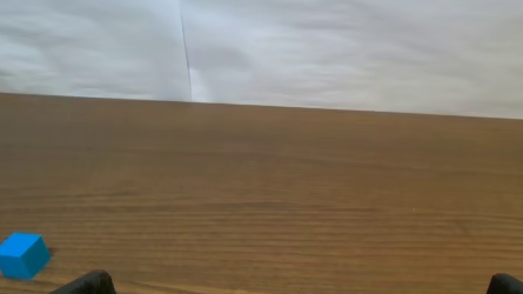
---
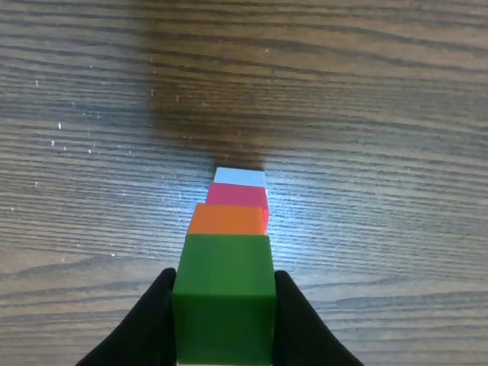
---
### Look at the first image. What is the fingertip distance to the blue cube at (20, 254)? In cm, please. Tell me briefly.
Close to 30.9 centimeters.

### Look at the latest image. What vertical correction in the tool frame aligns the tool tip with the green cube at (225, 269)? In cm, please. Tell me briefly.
About 1.3 centimeters up.

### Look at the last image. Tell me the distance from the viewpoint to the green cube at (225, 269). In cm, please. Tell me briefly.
Approximately 8.7 centimeters.

